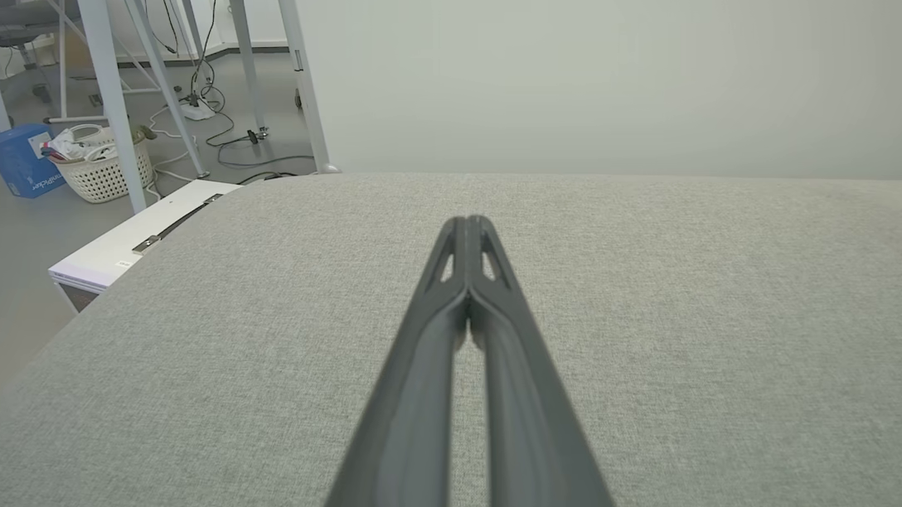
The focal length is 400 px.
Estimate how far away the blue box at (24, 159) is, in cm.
125.6
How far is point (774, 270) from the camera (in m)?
0.301
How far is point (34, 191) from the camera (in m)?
1.277
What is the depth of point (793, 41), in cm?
54.6
